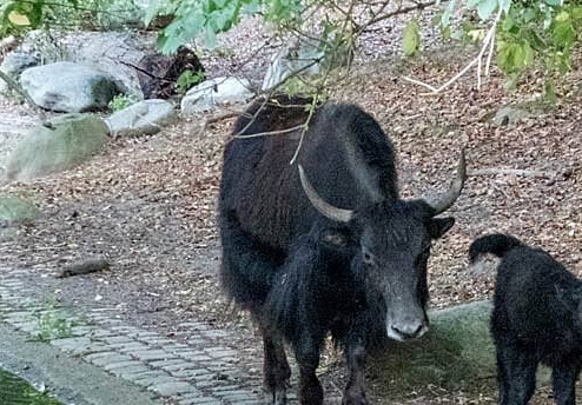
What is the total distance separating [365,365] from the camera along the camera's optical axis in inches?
699

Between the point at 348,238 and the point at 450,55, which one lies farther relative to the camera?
the point at 450,55

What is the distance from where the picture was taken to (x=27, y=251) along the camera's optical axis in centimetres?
2711

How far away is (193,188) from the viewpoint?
30.6m

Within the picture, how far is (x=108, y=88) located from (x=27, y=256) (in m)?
17.5

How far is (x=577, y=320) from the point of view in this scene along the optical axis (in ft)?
49.6

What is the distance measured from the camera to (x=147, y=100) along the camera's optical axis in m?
40.1

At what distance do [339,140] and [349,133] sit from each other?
8 cm

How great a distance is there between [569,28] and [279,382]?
440 centimetres

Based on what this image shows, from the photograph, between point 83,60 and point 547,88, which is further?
point 83,60

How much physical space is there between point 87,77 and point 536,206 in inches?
786

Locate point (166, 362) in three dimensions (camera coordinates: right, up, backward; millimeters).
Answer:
(-842, -1081, -20109)

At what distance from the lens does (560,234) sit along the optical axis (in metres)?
23.7

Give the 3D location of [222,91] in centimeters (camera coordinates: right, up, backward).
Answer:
(-92, 149, -3967)

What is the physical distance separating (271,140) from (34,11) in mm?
2494

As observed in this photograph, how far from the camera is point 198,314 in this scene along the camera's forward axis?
888 inches

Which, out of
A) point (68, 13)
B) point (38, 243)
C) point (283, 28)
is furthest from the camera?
point (38, 243)

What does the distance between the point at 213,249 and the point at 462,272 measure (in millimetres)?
3965

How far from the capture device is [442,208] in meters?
16.9

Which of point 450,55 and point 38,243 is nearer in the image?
point 38,243

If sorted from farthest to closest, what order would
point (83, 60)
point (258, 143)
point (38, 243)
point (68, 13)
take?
point (83, 60) → point (38, 243) → point (68, 13) → point (258, 143)

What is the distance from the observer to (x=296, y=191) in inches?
711

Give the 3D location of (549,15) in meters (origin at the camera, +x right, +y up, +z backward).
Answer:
(1.11, 0.80, -12.76)
